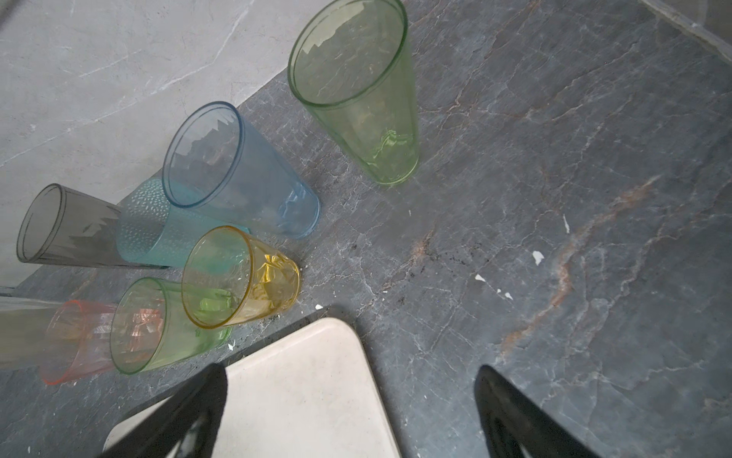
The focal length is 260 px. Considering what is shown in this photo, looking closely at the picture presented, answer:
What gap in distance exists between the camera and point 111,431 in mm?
337

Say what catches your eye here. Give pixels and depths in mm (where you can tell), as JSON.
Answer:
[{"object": "table", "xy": [554, 198], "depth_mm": 218}, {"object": "glasses", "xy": [356, 99]}]

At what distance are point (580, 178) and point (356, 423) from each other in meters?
0.277

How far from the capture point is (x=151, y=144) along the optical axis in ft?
1.449

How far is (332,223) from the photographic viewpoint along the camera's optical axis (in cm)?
29.8

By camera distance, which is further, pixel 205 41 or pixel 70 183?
pixel 70 183

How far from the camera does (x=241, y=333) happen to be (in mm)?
308

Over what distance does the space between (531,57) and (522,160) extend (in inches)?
4.11

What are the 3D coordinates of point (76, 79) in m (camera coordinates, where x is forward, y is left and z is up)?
(0.339, 0.365, 0.186)

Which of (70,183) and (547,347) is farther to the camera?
(70,183)

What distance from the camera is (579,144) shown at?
22.1 cm

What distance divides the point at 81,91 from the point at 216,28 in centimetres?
20.3

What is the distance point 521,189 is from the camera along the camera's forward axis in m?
0.230

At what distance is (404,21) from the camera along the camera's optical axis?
0.149m

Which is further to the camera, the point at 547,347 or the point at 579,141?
the point at 579,141

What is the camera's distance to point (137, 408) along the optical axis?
0.343 meters

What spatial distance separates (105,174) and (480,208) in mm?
605

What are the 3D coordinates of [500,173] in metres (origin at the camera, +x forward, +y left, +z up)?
(0.240, -0.139, 0.049)
